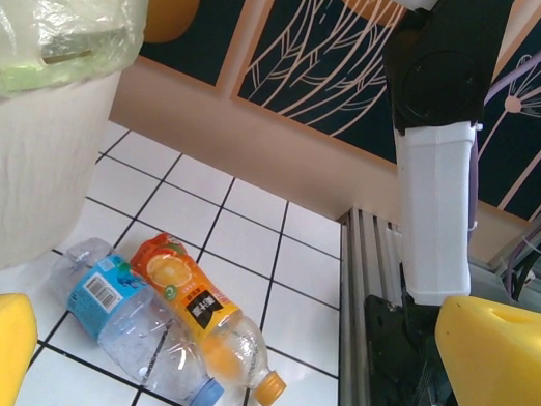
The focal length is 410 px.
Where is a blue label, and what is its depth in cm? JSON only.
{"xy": [111, 283], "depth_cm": 37.9}
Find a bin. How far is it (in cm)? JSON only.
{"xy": [9, 69], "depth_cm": 27.5}
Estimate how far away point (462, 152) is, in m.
0.321
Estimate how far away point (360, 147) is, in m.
0.708
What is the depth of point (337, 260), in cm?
62.6
